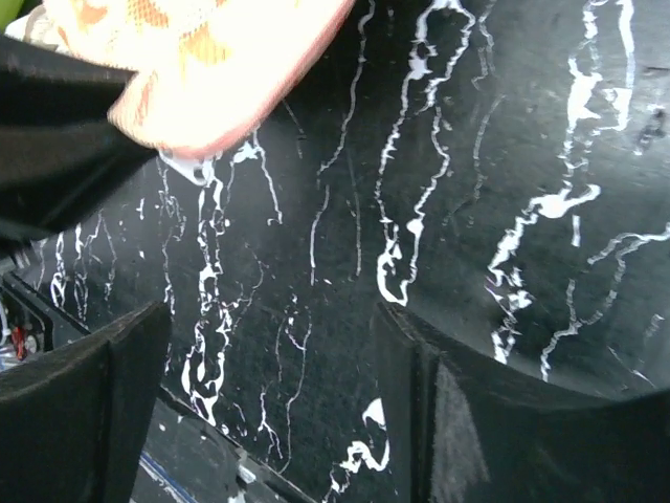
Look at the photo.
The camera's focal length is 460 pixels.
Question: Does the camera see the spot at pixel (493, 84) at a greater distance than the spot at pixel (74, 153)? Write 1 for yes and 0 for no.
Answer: 1

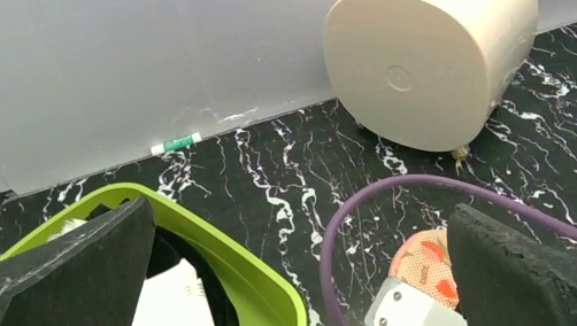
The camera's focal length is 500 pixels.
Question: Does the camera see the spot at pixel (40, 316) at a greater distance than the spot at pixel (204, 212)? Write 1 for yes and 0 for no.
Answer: 0

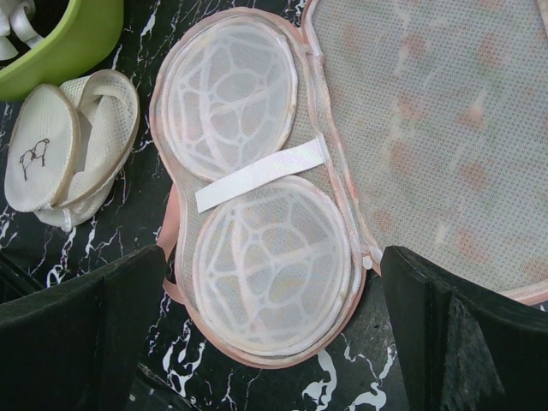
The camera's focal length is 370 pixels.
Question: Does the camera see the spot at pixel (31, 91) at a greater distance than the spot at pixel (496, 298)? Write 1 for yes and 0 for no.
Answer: 1

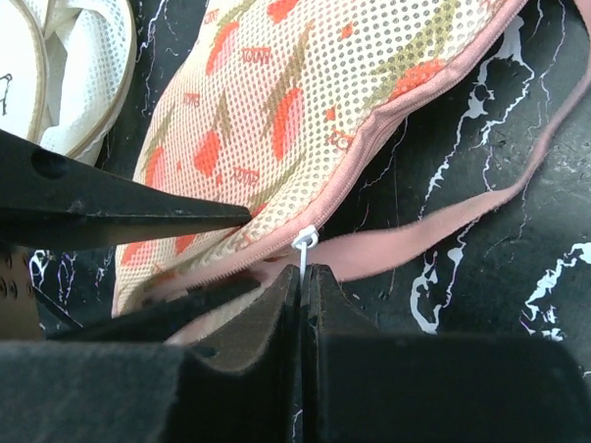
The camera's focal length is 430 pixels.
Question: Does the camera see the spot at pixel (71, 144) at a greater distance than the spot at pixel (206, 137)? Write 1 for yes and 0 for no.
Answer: 1

